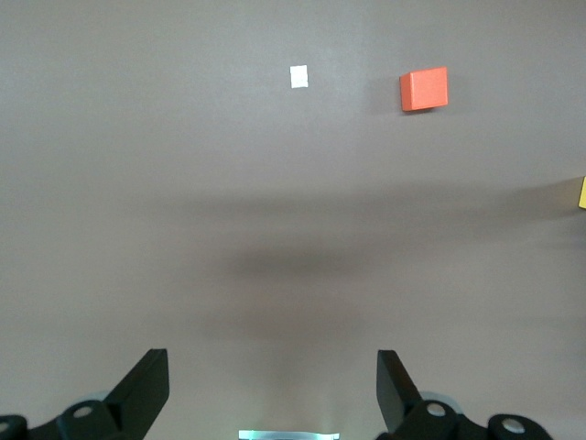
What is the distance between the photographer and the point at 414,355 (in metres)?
0.63

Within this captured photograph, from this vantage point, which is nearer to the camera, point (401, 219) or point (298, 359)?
point (401, 219)

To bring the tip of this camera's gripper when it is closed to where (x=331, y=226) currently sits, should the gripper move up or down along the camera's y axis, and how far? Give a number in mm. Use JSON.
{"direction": "up", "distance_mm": 58}

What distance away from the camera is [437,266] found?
1.940 feet

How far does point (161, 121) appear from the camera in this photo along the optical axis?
0.53 m

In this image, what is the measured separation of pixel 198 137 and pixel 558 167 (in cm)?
56.2

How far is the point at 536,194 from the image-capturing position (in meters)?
0.56

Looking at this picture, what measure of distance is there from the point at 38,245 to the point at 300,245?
433 mm

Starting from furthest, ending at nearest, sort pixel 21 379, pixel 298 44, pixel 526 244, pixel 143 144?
1. pixel 21 379
2. pixel 526 244
3. pixel 143 144
4. pixel 298 44

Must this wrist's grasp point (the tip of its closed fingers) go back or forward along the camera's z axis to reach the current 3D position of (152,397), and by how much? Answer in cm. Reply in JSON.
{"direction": "back", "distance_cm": 3.0}

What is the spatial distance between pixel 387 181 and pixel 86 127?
46.9 cm

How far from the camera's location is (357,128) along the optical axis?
537 millimetres

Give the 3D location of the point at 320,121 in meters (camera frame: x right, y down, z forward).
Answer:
(0.038, -0.154, 0.534)

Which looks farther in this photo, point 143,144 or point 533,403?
point 533,403

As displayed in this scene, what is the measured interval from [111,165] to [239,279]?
0.27 metres

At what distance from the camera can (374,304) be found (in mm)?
609

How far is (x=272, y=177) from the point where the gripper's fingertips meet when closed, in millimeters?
414

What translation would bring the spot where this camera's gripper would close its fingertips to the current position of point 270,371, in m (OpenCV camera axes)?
(-0.036, 0.206, 0.478)

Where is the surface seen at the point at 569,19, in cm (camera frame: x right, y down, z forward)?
(38.5, -28.7, 49.8)

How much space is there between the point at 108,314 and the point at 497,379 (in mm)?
709

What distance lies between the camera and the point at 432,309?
0.61 m

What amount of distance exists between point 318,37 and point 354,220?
0.909ft

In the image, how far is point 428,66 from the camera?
515 millimetres

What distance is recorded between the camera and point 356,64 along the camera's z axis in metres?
0.51

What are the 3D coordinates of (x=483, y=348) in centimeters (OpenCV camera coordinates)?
(33.7, 22.3, 63.0)

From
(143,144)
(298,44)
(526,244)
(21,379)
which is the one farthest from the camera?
(21,379)

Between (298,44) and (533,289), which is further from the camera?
(533,289)
